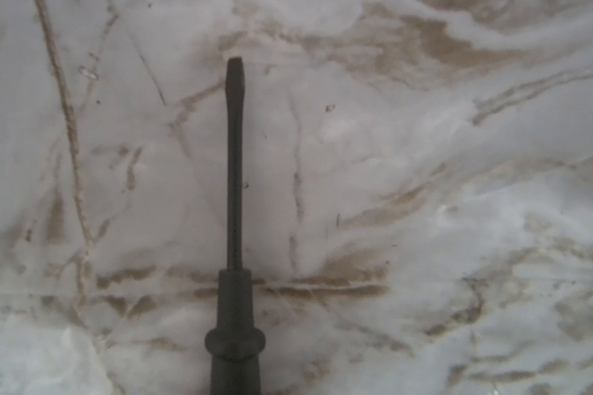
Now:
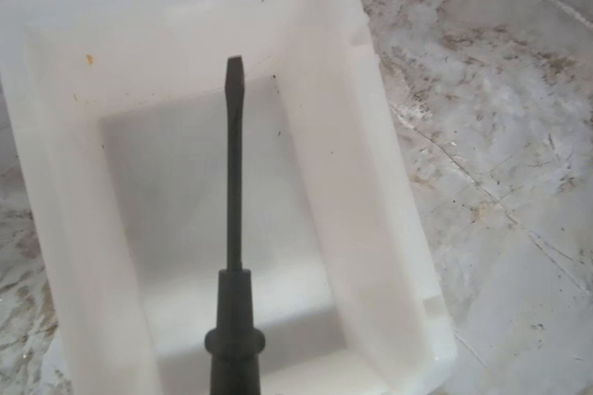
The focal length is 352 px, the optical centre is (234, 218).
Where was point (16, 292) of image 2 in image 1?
[528, 391]
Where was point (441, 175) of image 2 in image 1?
out of view
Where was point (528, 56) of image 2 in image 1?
out of view
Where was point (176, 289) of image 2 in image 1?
out of view
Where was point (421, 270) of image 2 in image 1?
out of view
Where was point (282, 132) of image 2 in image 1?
out of view
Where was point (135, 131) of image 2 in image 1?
out of view
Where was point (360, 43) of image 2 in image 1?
out of view
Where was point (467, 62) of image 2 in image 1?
out of view
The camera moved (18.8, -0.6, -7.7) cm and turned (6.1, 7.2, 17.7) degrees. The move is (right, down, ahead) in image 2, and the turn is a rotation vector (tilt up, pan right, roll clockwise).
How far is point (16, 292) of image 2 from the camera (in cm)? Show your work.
Match in image 1: (528, 391)
Lens distortion: small, but non-square pixels can throw off triangulation
Estimated depth ≈ 17.8 cm
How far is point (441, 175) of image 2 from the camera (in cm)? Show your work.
Match in image 1: out of view, so can't triangulate
Estimated depth ≈ 20.2 cm
